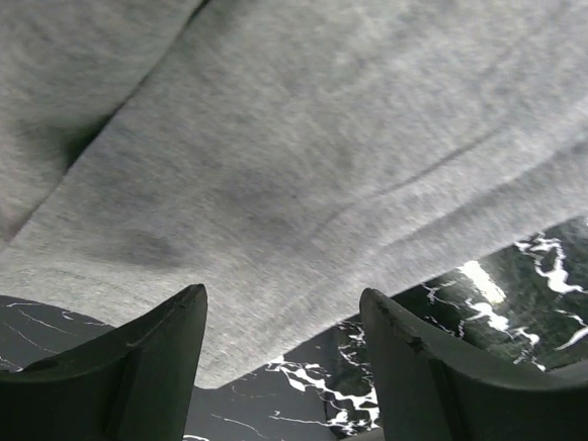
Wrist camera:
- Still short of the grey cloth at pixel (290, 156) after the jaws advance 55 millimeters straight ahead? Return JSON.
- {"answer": false}
